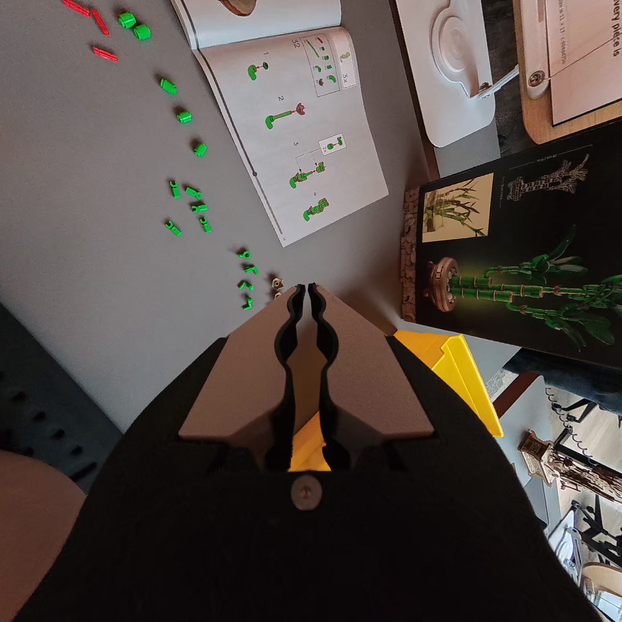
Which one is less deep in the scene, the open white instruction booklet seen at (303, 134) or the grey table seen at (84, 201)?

the grey table

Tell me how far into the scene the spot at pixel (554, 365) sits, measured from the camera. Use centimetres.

approx. 95.3 cm

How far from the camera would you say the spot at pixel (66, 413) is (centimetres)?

approx. 22.4 cm

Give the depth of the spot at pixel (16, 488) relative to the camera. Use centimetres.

approx. 20.2 cm

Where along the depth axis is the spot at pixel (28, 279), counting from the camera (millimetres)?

approx. 215 mm

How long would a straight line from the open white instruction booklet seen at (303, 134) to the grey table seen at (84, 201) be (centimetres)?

approx. 22.6 cm

